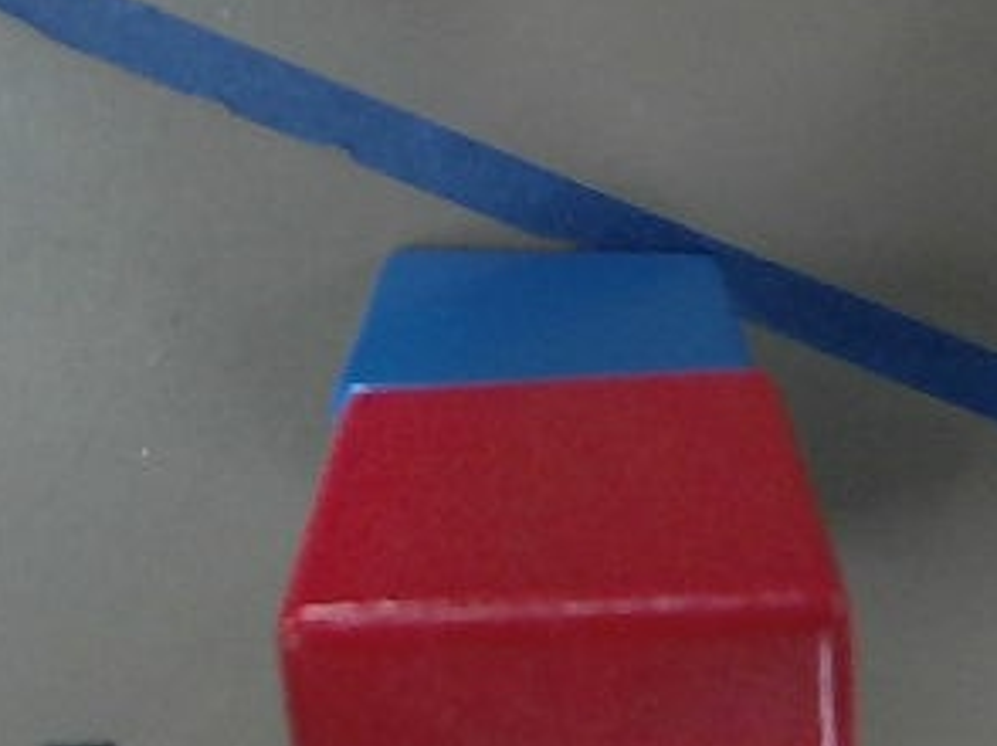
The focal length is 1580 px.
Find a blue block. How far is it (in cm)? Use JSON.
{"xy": [456, 313], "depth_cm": 20.2}
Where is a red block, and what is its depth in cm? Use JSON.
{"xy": [571, 645], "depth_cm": 13.6}
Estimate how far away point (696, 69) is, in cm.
21.8
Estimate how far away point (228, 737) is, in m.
0.25
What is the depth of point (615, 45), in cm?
21.7
